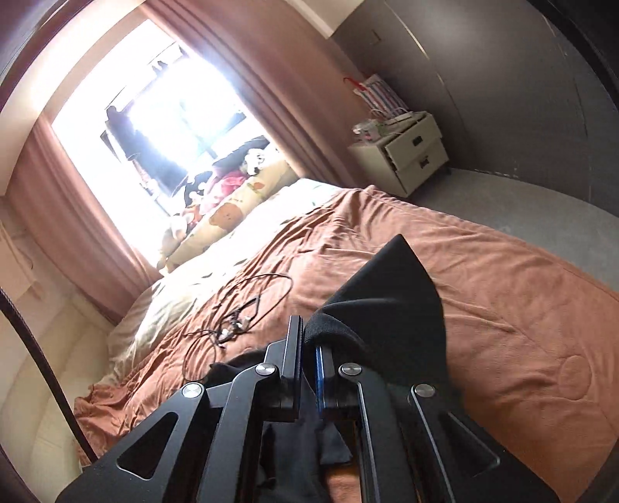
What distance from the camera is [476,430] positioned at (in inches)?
1.77

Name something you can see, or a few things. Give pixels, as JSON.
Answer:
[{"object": "black shirt", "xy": [391, 294]}, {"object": "white bedside cabinet", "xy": [402, 151]}]

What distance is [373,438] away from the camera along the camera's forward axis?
0.049 metres

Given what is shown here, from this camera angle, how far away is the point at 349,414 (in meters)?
0.070

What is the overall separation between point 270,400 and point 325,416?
1.9 cm

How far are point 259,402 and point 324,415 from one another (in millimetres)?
22

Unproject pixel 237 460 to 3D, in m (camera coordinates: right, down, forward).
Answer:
(-0.016, 0.046, 0.042)

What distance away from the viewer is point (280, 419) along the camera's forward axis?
0.072 metres

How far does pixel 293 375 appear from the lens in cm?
8.2

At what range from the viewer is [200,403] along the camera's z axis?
62 mm

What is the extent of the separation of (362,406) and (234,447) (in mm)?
38

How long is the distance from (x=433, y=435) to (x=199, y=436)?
66 millimetres

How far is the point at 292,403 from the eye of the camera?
7.2 centimetres

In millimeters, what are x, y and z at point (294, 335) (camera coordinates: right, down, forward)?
(-4, 32, 106)

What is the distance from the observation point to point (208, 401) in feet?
0.221
